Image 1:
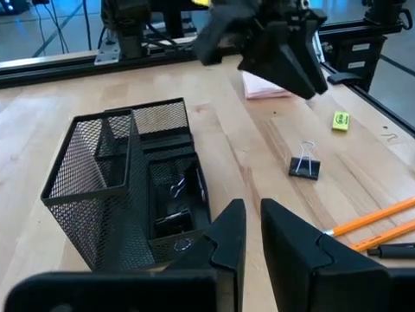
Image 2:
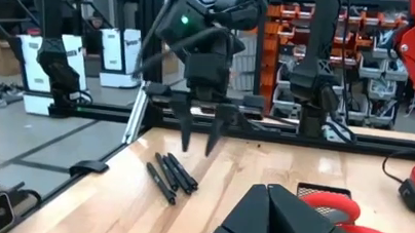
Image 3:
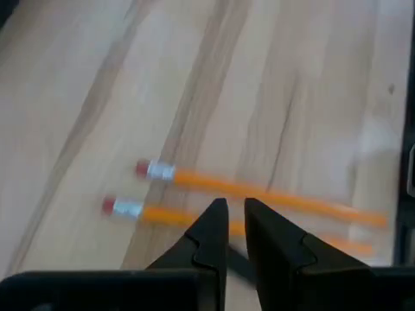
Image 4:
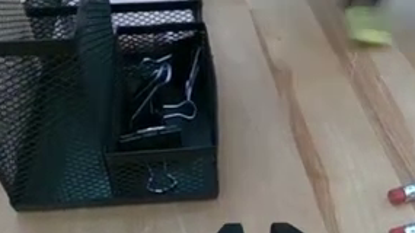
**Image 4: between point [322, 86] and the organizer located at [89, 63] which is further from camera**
Point [322, 86]

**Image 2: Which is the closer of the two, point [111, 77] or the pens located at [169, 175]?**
The pens located at [169, 175]

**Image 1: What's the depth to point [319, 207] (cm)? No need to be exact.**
About 28 cm

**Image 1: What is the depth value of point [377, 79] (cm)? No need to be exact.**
About 206 cm

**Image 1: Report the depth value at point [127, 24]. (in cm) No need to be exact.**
About 57 cm

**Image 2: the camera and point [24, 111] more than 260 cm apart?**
Yes

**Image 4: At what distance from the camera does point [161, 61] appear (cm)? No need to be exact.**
About 28 cm

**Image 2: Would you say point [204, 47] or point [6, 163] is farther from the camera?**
Point [6, 163]

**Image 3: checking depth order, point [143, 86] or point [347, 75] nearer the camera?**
Point [143, 86]

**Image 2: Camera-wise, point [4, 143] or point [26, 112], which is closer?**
Point [4, 143]

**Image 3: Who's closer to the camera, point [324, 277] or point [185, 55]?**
Point [324, 277]

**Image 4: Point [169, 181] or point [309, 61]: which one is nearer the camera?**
Point [169, 181]

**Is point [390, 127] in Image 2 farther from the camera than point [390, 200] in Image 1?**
Yes

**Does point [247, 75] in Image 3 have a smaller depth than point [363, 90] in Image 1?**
Yes

